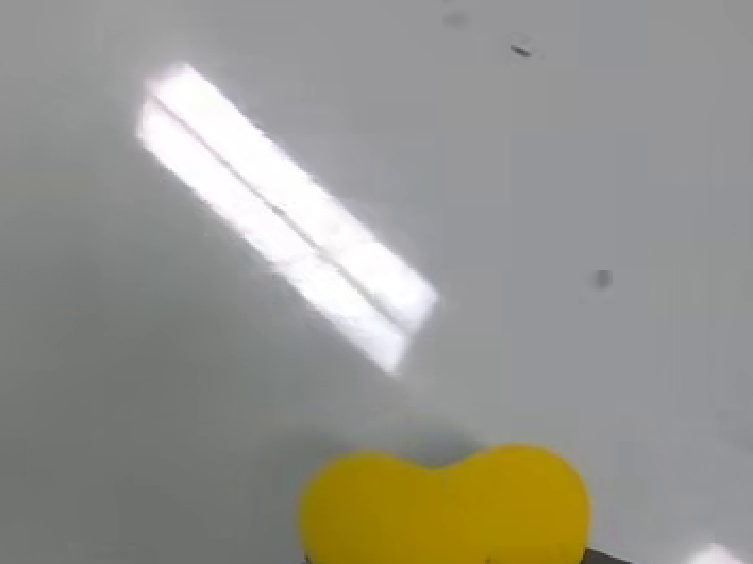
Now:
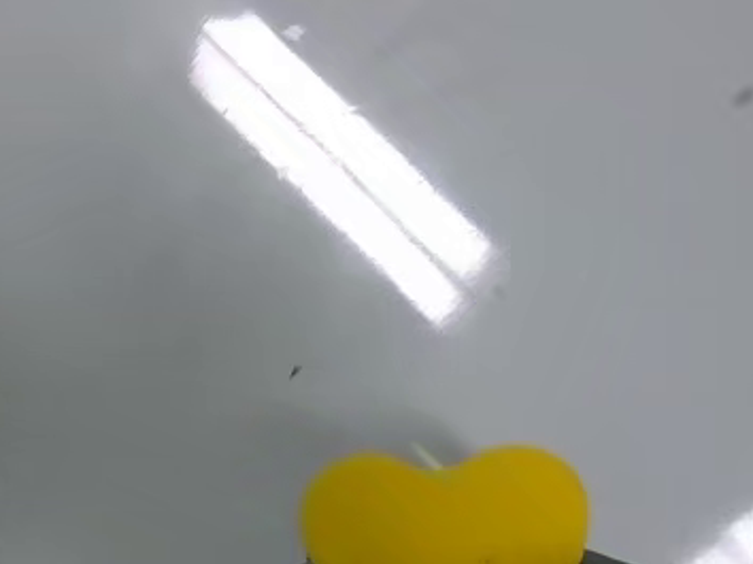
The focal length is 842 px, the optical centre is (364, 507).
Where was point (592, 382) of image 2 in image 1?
hidden
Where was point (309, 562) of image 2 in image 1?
on the gripper
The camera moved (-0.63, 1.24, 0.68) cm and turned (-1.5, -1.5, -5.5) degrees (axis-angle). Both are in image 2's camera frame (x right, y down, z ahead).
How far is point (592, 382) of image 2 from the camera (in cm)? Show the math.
In image 1: hidden, so can't triangulate
Depth ≈ 12.6 cm
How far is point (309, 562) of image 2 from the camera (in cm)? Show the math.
In image 1: it moves with the camera, so can't triangulate
Depth ≈ 9.3 cm
